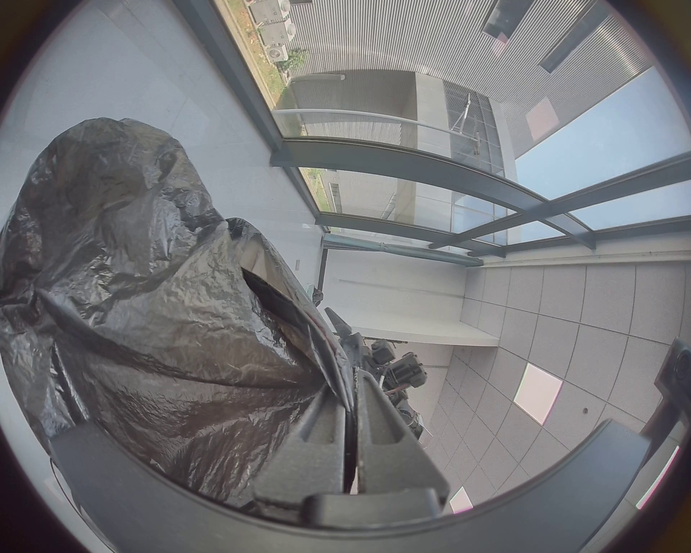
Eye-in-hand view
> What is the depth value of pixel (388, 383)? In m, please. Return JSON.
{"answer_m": 0.325}
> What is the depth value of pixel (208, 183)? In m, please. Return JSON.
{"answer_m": 0.545}
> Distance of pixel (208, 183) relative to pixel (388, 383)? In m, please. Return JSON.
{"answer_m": 0.827}
